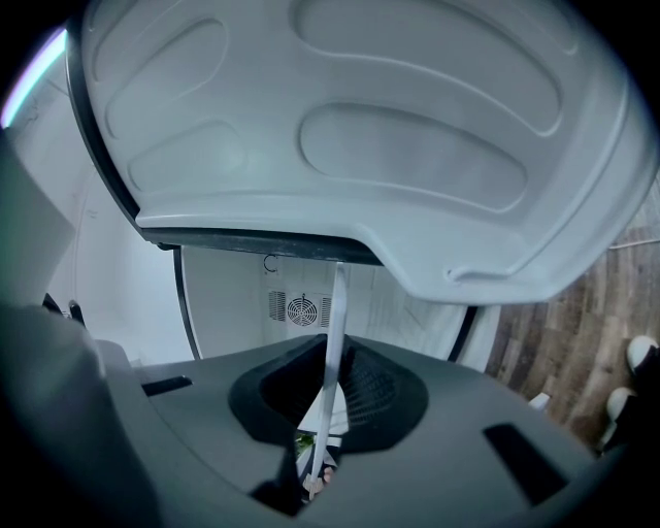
### Tell me the distance from the viewpoint to the round fan vent seen at (302, 308).
39.3 centimeters

### Which has more distance from the camera: point (210, 322) or point (245, 279)?
point (245, 279)

### Work out how far point (374, 334) is from the round fan vent seen at (302, 308).
20.0 centimeters

### closer one? point (220, 281) / point (422, 254)
point (422, 254)

